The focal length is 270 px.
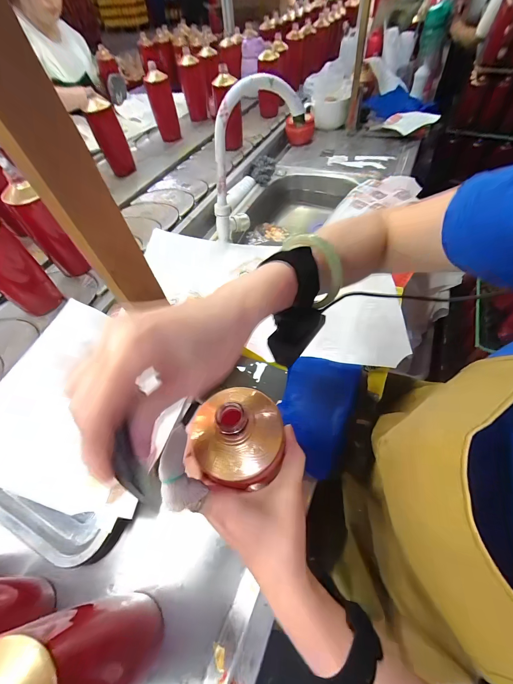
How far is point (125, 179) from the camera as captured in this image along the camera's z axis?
0.891 meters

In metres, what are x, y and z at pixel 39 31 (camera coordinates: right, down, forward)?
(-0.847, -1.209, 1.051)

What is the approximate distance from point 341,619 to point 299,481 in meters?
0.104

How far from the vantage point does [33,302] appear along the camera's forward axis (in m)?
0.527

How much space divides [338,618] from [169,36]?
206.2 cm

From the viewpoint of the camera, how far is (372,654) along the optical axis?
204 millimetres

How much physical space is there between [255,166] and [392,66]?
3.775ft

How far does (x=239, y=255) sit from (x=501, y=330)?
64.9cm

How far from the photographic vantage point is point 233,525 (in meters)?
0.213

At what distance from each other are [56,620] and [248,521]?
0.160m

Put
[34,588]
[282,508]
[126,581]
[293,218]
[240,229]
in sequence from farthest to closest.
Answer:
[293,218], [240,229], [126,581], [34,588], [282,508]

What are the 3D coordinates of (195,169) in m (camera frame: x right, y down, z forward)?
(-0.196, -0.553, 0.866)

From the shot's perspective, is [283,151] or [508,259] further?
[283,151]

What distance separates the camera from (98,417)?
13.9 centimetres

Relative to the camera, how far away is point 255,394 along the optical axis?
0.247 m

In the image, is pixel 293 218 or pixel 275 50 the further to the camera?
pixel 275 50

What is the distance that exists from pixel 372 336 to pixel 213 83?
3.092 ft

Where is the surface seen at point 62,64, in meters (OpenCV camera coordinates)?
(-0.842, -1.201, 1.169)

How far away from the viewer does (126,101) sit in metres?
1.208

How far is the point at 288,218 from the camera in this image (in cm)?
87.5

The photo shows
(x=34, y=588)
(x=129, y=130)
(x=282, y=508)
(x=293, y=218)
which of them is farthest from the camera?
(x=129, y=130)

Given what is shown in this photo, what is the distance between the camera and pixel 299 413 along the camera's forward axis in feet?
1.175
